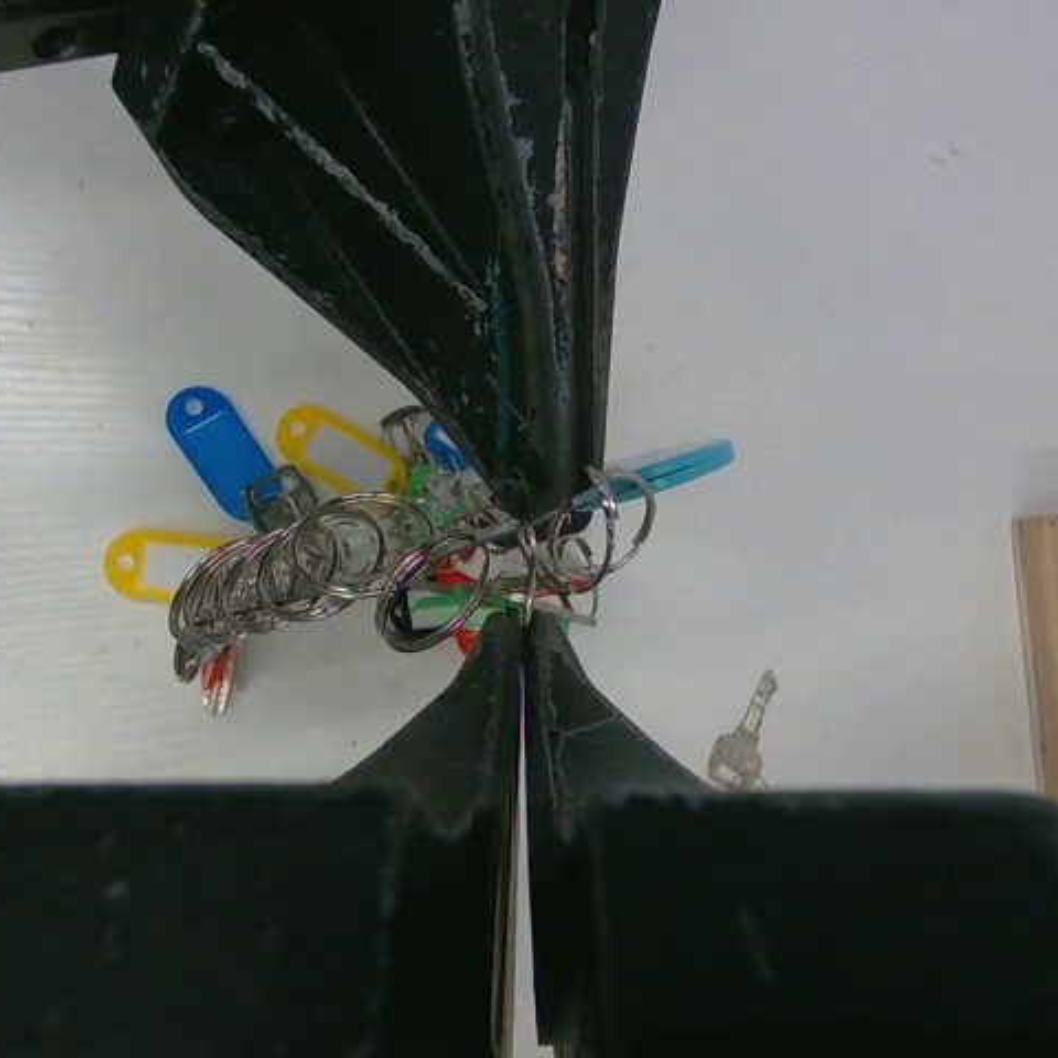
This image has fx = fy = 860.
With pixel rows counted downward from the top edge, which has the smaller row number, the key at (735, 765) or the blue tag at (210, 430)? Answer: the blue tag
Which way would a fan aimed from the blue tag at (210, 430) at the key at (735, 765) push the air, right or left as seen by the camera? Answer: right
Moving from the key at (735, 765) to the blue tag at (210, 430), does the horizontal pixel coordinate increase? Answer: no
